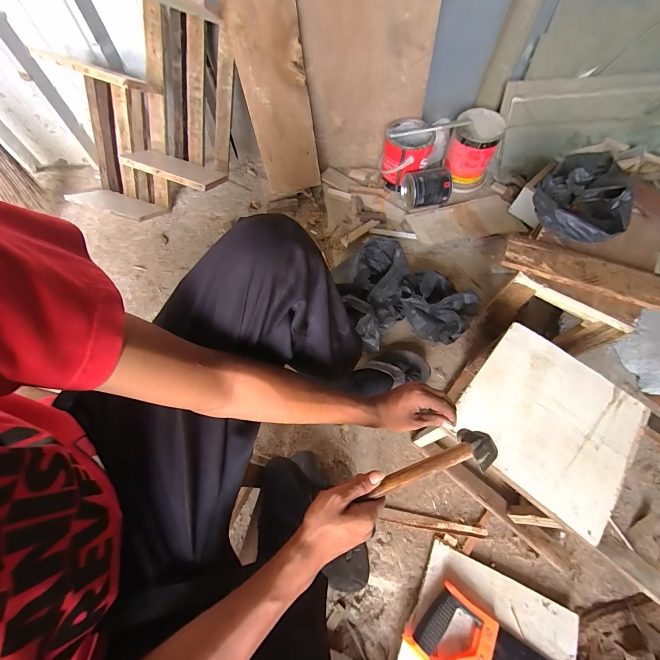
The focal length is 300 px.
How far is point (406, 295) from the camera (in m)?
0.725
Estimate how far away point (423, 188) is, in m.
0.912
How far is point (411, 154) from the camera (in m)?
0.920
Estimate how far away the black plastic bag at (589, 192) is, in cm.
64.6
